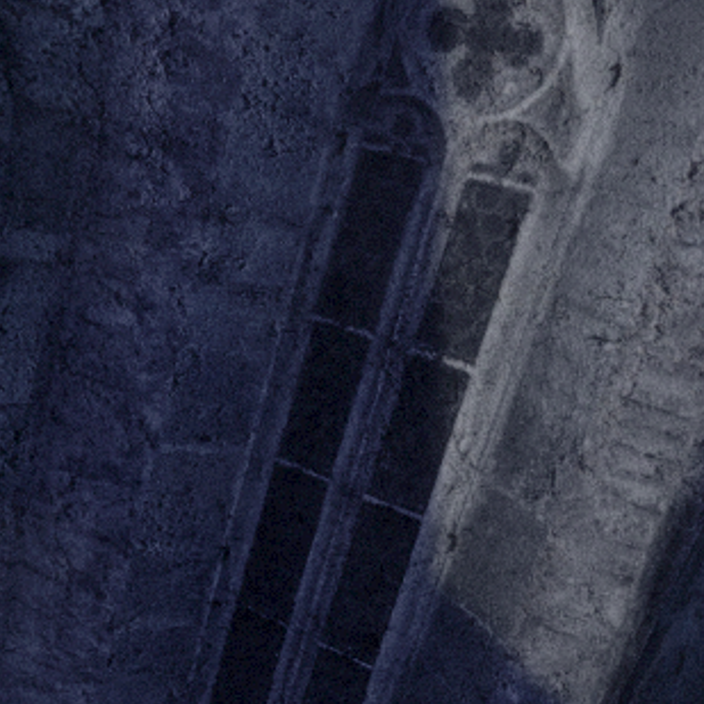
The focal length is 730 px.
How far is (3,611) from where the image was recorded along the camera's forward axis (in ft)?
9.19

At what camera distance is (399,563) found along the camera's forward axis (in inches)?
106

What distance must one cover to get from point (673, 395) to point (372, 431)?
1.02 meters

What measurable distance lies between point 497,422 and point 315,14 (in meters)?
1.44

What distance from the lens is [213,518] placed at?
109 inches

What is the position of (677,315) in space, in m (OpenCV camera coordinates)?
(0.94, -0.10, 2.12)

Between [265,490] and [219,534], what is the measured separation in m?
0.24

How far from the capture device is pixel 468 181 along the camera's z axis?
2.47 metres

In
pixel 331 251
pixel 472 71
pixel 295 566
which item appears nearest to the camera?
pixel 472 71

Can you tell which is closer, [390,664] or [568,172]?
[568,172]

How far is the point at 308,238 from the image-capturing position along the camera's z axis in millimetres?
2575

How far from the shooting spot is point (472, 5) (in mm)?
2406

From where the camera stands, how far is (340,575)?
109 inches

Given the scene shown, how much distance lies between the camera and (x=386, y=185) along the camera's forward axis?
255cm

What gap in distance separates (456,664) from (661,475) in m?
0.99

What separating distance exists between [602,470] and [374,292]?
0.97 meters

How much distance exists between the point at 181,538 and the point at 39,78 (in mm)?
1633

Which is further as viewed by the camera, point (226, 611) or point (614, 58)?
point (226, 611)

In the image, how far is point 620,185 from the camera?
7.28 ft

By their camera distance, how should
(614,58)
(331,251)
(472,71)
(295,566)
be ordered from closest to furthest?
(614,58) < (472,71) < (331,251) < (295,566)

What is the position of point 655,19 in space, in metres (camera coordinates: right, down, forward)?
(0.87, -0.94, 2.15)

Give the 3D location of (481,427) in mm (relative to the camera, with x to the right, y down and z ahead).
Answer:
(454, 271, 2539)

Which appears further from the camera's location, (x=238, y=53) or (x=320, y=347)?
(x=320, y=347)
